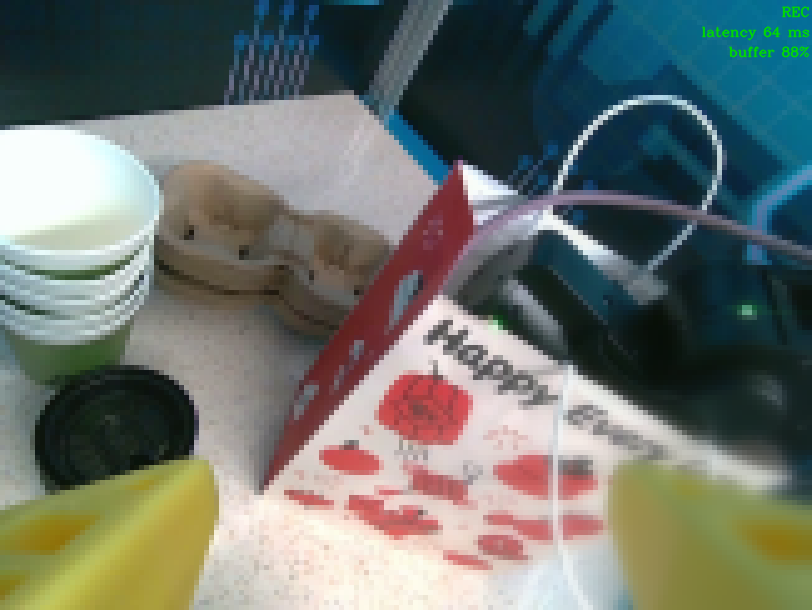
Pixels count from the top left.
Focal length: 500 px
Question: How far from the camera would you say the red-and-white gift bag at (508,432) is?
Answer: 10.0 inches

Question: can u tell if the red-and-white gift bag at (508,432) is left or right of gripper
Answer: right

